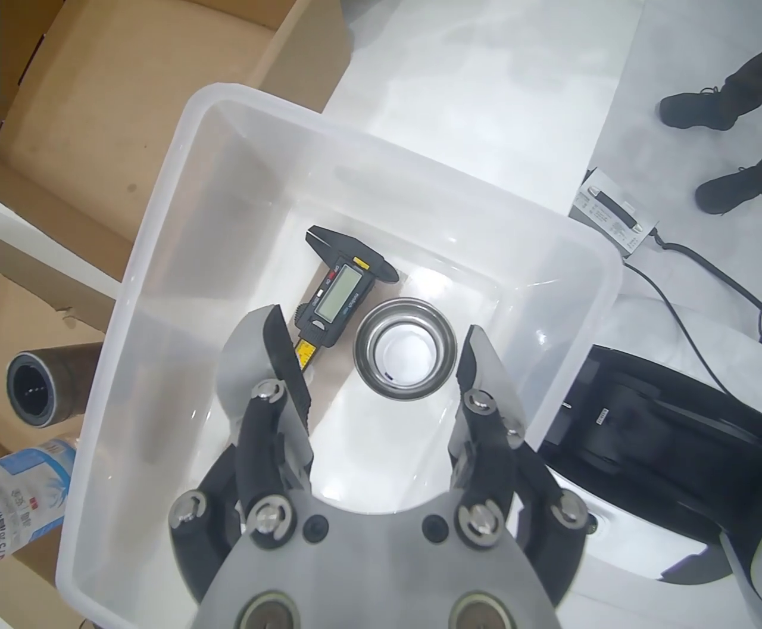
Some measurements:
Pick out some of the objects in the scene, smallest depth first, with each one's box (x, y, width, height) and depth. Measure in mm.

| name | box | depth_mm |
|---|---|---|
| translucent plastic bin | [57, 85, 565, 544] | 157 |
| black digital caliper | [294, 226, 105, 144] | 195 |
| white power adapter | [569, 168, 88, 90] | 787 |

